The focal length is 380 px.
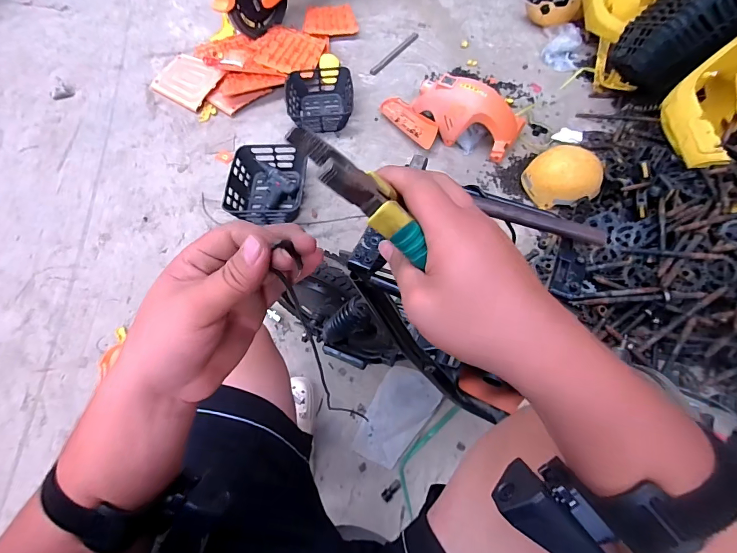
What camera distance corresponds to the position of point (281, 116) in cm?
183.3

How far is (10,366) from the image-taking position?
1118 mm

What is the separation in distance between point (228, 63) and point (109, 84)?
691 millimetres

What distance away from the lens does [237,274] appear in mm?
220

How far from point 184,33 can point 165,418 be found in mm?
2686

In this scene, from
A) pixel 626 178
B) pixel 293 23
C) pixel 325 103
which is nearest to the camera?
pixel 626 178

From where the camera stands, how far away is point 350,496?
960 mm

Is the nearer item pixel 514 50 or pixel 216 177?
pixel 216 177

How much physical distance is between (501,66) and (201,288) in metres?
2.191

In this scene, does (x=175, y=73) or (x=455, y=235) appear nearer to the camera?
(x=455, y=235)

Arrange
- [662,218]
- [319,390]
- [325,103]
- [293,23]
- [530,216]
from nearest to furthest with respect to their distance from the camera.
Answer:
[530,216], [319,390], [662,218], [325,103], [293,23]

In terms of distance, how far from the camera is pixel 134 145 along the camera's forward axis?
66.13 inches

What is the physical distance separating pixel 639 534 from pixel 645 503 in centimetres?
1.9

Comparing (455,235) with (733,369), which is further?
(733,369)

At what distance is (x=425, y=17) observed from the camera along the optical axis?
7.435 ft

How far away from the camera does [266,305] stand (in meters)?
0.287

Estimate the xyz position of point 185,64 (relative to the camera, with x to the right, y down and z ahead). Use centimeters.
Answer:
(-99.4, -114.7, 191.8)

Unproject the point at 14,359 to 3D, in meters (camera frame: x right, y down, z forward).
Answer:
(-1.113, 0.259, 1.126)

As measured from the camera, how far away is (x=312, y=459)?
0.992 meters

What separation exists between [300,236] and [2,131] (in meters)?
2.457

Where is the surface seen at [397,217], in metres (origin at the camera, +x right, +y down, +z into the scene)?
(0.016, -0.035, 0.219)

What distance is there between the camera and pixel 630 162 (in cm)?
141.8

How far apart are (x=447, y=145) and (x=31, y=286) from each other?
1.668m
